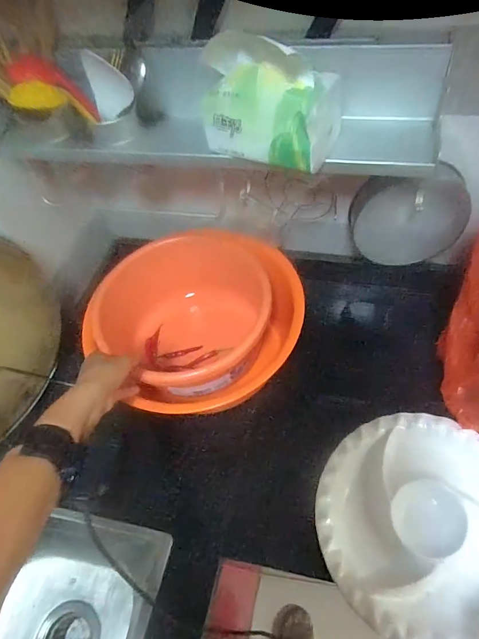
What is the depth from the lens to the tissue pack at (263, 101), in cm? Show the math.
Edge pixels: (270, 38), (270, 165)
Real size across the line of sight ≈ 14.6 cm
Size in the image = 165 − 38 = 127 px
Focal length ≈ 410 px
Distance = focal length × real size ÷ size in the image = 410 × 14.6 ÷ 127 = 47.1 cm
